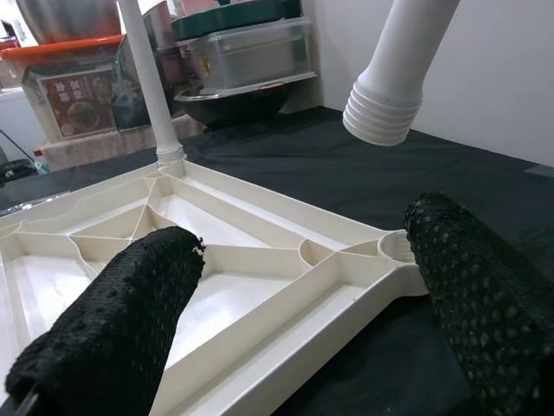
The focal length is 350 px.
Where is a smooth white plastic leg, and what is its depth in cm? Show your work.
Location: (385, 99)
Opposite edges: (373, 56), (425, 75)
Size in the image = sqrt((425 - 373)^2 + (75 - 56)^2) = 55 px
True size: about 4.0 cm
Depth = focal length * true size / size in the image = 350 * 4.0 / 55 = 25.5 cm
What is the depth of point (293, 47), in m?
0.962
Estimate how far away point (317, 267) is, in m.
0.296
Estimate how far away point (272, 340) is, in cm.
26.4
